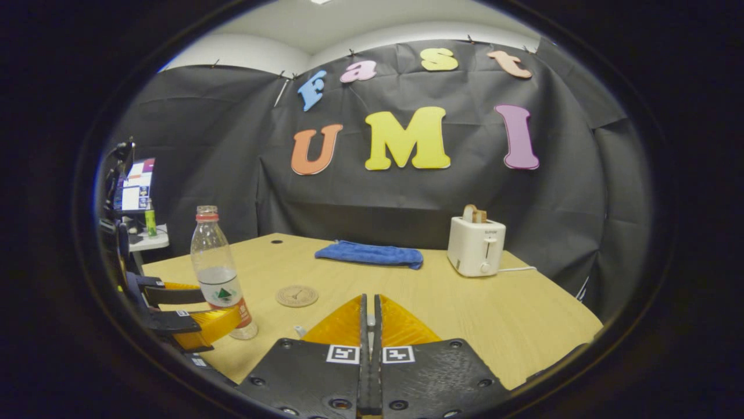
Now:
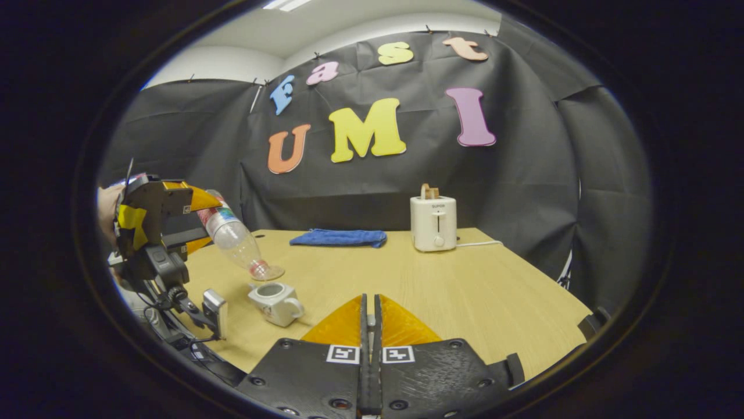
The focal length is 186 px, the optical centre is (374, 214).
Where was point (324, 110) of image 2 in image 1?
[359, 112]
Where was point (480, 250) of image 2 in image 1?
[518, 276]
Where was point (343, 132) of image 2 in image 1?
[381, 138]
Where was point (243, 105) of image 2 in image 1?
[267, 97]
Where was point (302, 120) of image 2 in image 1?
[333, 120]
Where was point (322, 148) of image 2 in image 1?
[354, 153]
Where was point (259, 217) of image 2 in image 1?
[275, 219]
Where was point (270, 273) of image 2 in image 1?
[299, 297]
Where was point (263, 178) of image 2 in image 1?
[284, 178]
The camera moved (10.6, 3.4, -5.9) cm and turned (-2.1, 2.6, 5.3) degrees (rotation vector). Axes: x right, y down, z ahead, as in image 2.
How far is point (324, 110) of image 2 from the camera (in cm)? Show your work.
Match in image 1: (359, 112)
Lens distortion: too large to triangulate
Depth ≈ 81.6 cm
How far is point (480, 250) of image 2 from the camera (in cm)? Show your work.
Match in image 1: (518, 276)
Lens distortion: too large to triangulate
Depth ≈ 46.6 cm
